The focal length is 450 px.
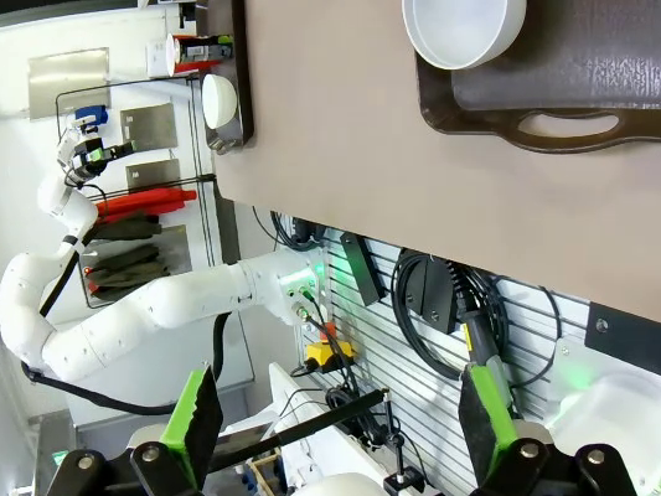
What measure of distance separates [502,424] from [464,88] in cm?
33.2

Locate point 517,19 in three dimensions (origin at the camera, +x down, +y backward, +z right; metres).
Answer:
(-0.158, -0.264, 0.129)

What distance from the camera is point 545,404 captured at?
1.706 feet

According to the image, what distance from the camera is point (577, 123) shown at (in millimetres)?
278

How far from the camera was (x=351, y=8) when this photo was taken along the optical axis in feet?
1.60

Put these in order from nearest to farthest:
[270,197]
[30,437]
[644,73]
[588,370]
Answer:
[644,73], [588,370], [270,197], [30,437]

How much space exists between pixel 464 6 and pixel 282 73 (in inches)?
16.16

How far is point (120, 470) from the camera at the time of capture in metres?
0.09

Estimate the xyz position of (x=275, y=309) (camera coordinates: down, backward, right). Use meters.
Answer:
(0.140, -1.012, -0.124)

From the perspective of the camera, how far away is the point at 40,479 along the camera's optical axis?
310.1 centimetres

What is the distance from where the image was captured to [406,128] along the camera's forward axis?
45.5 cm

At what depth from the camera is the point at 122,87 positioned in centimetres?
348.7

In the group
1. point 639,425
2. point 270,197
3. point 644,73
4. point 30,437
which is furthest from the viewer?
point 30,437

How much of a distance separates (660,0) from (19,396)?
4896 mm

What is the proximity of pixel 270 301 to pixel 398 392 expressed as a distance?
13.83 inches

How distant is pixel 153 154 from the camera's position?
384.4 centimetres

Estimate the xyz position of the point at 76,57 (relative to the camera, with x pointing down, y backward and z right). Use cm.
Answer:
(-159.3, -309.4, -211.1)

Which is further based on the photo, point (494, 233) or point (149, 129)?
point (149, 129)

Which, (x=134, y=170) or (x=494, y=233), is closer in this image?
(x=494, y=233)

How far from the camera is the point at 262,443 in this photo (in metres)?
0.62

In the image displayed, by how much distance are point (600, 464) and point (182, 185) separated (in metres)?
4.34

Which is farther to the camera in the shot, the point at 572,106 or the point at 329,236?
the point at 329,236

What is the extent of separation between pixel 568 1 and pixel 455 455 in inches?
27.60
